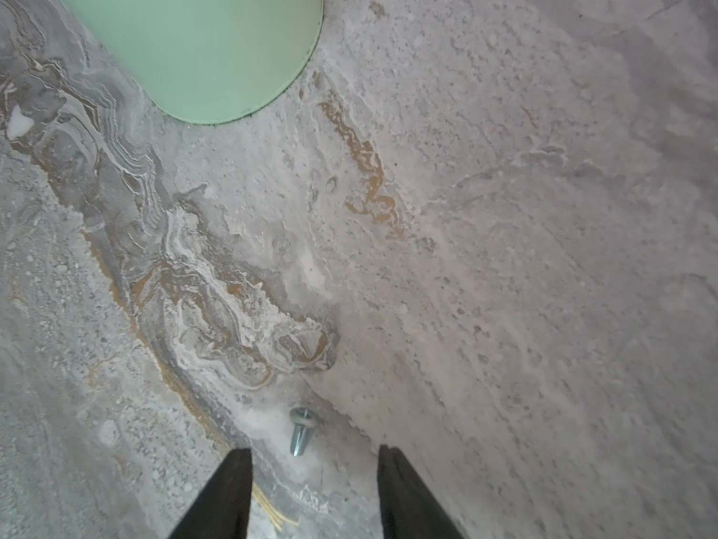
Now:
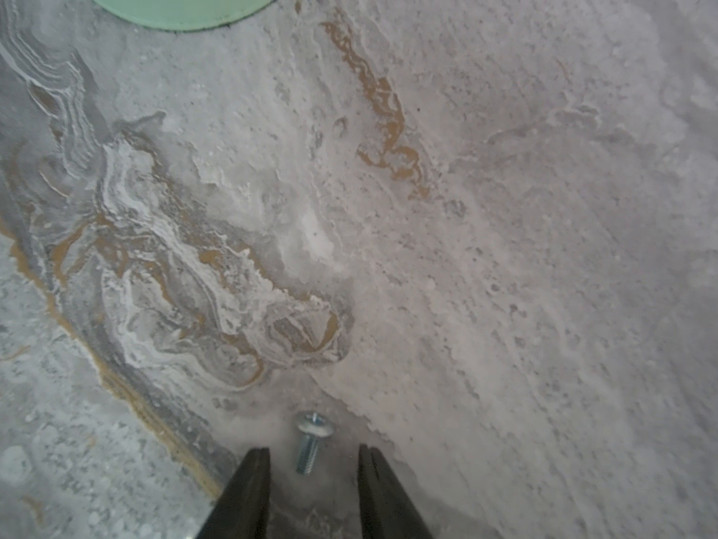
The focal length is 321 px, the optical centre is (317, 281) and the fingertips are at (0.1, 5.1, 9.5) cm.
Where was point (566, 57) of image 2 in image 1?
[532, 104]
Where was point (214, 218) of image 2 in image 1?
[238, 259]
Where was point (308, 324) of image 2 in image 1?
[304, 340]
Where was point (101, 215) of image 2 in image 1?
[164, 261]
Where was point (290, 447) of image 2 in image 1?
[288, 435]
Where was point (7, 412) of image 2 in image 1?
[106, 396]
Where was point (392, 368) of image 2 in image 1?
[370, 377]
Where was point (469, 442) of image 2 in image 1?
[435, 443]
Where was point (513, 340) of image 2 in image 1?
[476, 356]
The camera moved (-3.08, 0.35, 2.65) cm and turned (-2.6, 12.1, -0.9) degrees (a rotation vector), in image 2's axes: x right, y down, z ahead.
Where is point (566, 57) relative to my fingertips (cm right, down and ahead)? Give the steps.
Same point in image 1: (532, 104)
Lens distortion: small
With the camera's turn undone = (532, 104) rotated by (2.6, -12.1, 0.9) degrees = (451, 108)
Parallax in x = 451 - 566 = -115 px
Pixels from centre = 451 - 317 = 134 px
Depth = (focal length * move right - pixels from centre * move ahead) / parallax = (321 * (-3.08) - 134 * 2.65) / (-115) = (-988.68 - 355.1) / (-115) = -1343.78 / (-115) = 11.7 cm
Right of the camera ~ 9.2 cm
Down from the camera ~ -7.7 cm
Offset = (right, down, depth) - fingertips = (9.2, -7.7, 11.7) - (0.1, 5.1, 9.5) = (9.1, -12.8, 2.2) cm
Between the fingers? no
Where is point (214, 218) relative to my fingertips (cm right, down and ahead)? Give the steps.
Same point in image 1: (238, 259)
Lens distortion: small
With the camera's turn undone = (238, 259) rotated by (2.6, -12.1, 0.9) degrees = (161, 240)
Parallax in x = 161 - 214 = -53 px
Pixels from centre = 161 - 317 = -156 px
Depth = (focal length * move right - pixels from centre * move ahead) / parallax = (321 * (-3.08) - (-156) * 2.65) / (-53) = (-988.68 - (-413.4)) / (-53) = -575.28 / (-53) = 10.9 cm
Right of the camera = (x - centre x) * depth / focal length = (214 - 317) * 10.9 / 321 = -3.5 cm
Down from the camera = (y - centre y) * depth / focal length = (218 - 281) * 10.9 / 321 = -2.1 cm
Offset = (right, down, depth) - fingertips = (-3.5, -2.1, 10.9) - (0.1, 5.1, 9.5) = (-3.6, -7.2, 1.4) cm
Between the fingers? no
